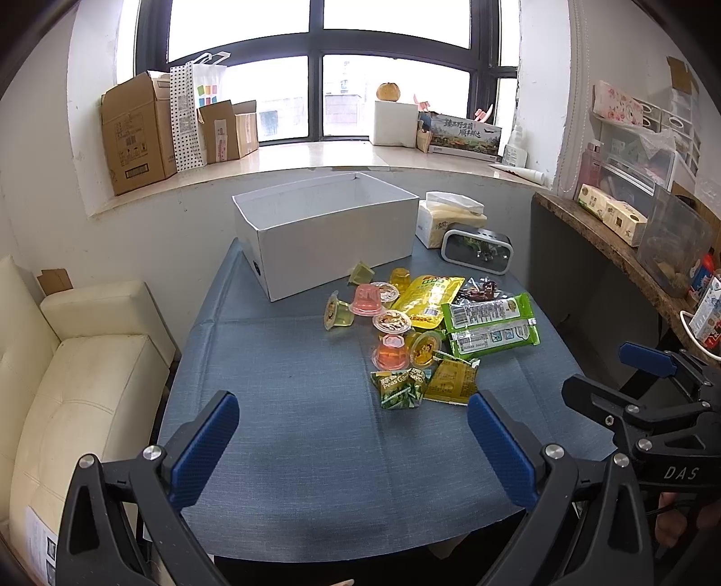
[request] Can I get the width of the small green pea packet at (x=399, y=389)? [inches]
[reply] Maybe 1.9 in.
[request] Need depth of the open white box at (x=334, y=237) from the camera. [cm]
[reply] 40.3 cm or so.
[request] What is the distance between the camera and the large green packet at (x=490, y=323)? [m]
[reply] 0.335 m, roughly.
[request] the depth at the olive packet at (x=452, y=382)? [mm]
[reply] The olive packet at (x=452, y=382) sits about 286 mm away.
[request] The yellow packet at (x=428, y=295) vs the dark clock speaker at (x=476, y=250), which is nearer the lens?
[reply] The yellow packet, it seems.
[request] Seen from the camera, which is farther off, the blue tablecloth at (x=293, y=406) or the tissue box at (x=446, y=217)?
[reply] The tissue box is deeper.
